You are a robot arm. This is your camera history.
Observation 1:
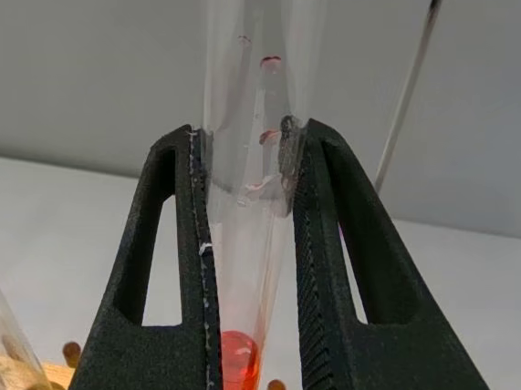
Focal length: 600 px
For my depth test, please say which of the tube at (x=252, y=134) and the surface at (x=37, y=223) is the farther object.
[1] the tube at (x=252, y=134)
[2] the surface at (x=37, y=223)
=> [2] the surface at (x=37, y=223)
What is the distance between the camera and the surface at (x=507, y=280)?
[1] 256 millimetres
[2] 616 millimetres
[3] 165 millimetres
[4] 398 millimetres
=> [4] 398 millimetres
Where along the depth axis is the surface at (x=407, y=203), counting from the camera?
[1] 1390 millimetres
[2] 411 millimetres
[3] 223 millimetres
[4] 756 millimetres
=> [2] 411 millimetres
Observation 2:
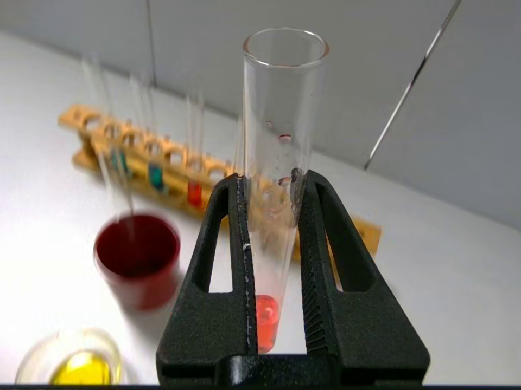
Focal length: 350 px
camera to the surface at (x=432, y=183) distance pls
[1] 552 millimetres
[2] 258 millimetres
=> [1] 552 millimetres
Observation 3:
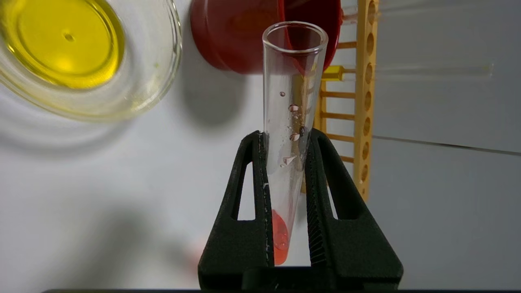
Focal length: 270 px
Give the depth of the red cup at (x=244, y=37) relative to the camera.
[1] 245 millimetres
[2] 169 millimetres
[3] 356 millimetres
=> [2] 169 millimetres
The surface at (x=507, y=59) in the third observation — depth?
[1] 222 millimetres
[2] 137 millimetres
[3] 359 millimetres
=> [3] 359 millimetres
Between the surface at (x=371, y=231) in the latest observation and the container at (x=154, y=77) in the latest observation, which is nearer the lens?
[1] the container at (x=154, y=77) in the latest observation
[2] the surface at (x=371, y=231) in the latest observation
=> [2] the surface at (x=371, y=231) in the latest observation
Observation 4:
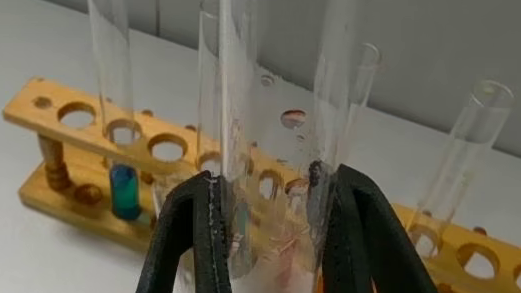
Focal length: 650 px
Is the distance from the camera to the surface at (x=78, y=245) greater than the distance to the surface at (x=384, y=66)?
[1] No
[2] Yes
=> [1] No
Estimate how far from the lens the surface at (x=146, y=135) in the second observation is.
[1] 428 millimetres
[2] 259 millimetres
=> [1] 428 millimetres
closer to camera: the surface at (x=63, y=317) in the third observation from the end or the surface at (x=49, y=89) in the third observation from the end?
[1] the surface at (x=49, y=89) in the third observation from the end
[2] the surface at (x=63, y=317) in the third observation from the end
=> [2] the surface at (x=63, y=317) in the third observation from the end
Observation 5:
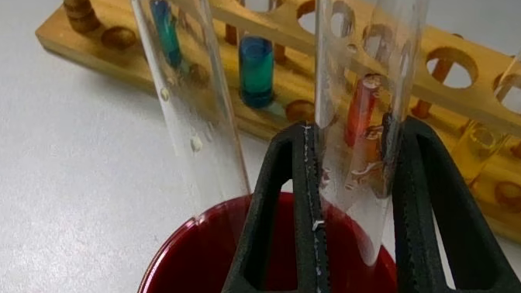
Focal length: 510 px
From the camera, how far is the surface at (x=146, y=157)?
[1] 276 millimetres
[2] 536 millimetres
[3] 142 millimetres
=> [1] 276 millimetres
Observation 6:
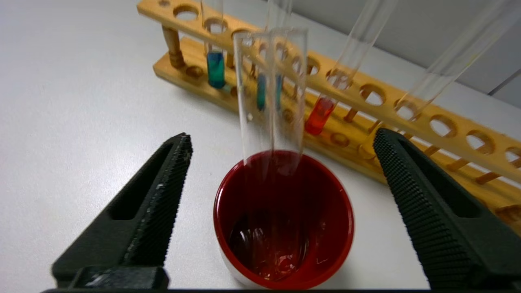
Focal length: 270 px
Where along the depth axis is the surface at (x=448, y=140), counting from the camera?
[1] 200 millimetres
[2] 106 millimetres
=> [1] 200 millimetres
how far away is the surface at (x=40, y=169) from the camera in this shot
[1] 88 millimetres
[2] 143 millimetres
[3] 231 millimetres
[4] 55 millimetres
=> [3] 231 millimetres
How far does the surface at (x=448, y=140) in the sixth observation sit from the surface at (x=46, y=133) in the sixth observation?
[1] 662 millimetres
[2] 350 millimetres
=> [2] 350 millimetres
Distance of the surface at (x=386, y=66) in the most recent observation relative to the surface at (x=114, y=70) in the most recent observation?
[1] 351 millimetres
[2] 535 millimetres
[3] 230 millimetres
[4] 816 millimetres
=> [1] 351 millimetres
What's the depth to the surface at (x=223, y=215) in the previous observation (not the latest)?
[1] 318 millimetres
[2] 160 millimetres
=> [2] 160 millimetres
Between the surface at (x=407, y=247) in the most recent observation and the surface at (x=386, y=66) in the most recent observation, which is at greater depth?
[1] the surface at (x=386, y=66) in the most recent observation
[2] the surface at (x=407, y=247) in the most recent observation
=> [1] the surface at (x=386, y=66) in the most recent observation
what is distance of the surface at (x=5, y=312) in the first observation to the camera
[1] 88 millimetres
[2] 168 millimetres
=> [2] 168 millimetres
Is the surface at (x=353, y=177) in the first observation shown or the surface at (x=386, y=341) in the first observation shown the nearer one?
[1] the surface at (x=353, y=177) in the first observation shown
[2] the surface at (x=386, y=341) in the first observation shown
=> [2] the surface at (x=386, y=341) in the first observation shown
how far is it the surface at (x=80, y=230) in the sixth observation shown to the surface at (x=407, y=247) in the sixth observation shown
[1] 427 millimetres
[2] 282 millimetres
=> [2] 282 millimetres
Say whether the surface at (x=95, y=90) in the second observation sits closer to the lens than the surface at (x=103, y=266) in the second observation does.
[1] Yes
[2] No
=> [2] No
